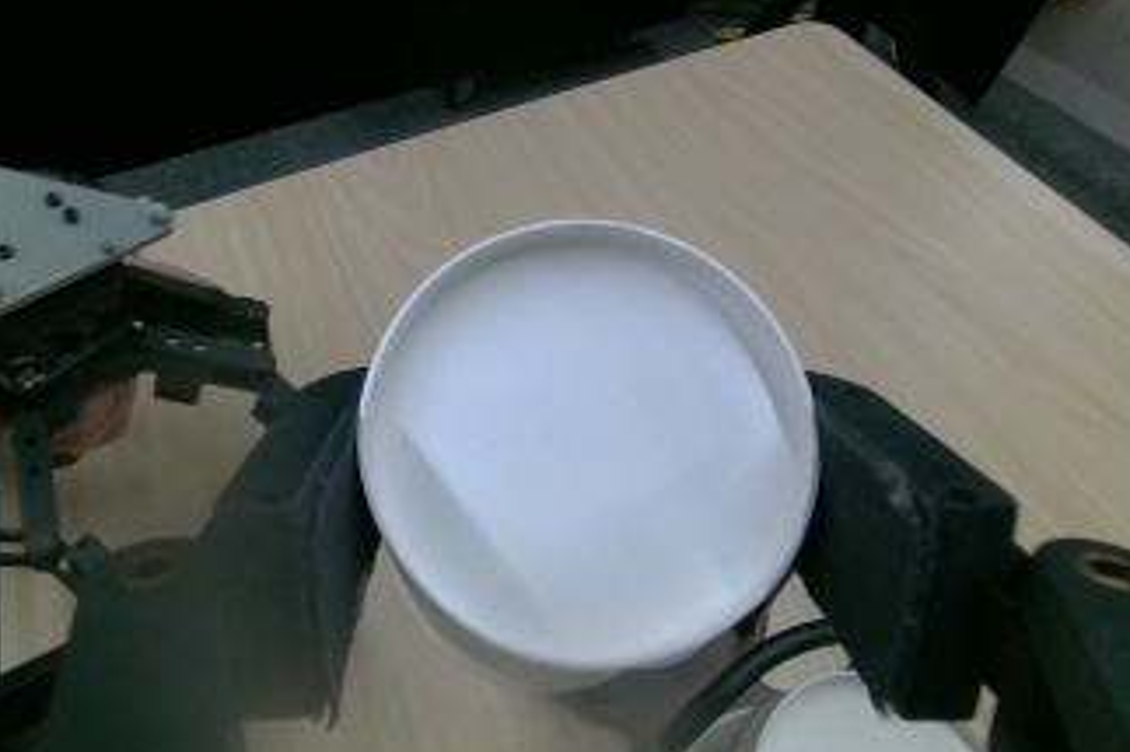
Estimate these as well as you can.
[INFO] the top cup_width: 5 cm.
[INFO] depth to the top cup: 8 cm.
